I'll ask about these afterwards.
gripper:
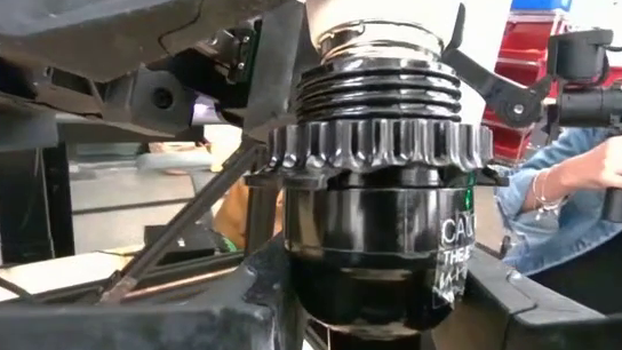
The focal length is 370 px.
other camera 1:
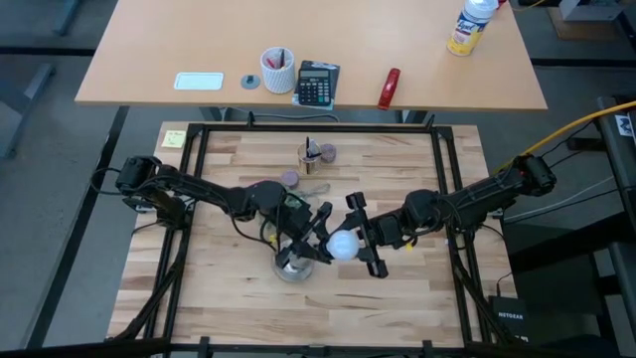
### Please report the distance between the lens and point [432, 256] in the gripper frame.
around 65 millimetres

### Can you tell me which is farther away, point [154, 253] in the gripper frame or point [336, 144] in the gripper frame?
point [154, 253] in the gripper frame

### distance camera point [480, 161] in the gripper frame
around 67 millimetres

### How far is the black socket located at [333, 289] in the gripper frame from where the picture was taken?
around 69 millimetres

